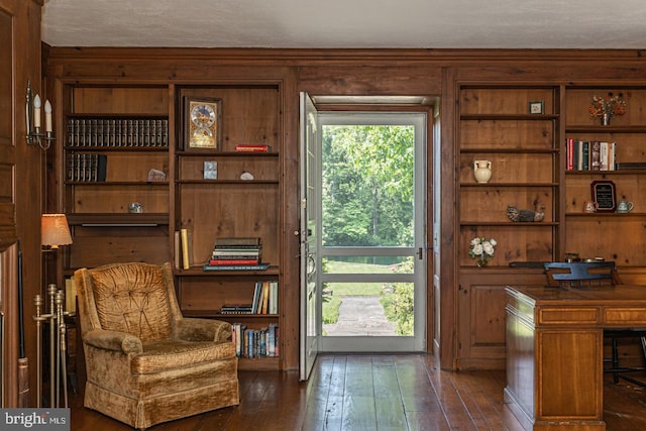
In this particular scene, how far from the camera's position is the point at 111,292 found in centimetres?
462

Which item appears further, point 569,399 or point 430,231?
point 430,231

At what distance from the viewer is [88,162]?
5691mm

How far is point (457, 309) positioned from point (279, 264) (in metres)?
1.54

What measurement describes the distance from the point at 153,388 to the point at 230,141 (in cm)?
249

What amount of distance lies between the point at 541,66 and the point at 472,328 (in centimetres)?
225

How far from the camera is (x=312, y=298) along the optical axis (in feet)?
18.5

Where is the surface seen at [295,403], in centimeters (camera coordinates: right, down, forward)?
(-19, 128, 468)

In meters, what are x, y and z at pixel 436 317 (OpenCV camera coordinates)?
(1.01, 0.91, 6.12)

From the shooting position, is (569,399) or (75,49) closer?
(569,399)

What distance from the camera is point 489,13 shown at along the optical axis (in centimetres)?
459

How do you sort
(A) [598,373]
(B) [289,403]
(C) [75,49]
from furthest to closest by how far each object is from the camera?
(C) [75,49] → (B) [289,403] → (A) [598,373]

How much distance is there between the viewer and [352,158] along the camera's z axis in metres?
6.41

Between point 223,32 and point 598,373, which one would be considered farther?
point 223,32

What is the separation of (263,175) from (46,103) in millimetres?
2907

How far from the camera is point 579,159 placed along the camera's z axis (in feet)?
18.8

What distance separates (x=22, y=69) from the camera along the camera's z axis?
294 centimetres

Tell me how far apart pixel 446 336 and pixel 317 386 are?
4.10ft

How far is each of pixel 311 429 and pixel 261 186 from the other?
246 centimetres

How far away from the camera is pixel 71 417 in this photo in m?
4.35

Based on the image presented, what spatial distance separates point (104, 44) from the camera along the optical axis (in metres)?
5.51

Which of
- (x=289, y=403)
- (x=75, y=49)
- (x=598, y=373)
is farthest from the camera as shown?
(x=75, y=49)

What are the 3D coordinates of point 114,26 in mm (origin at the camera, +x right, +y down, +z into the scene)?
(-1511, -1368, 4969)
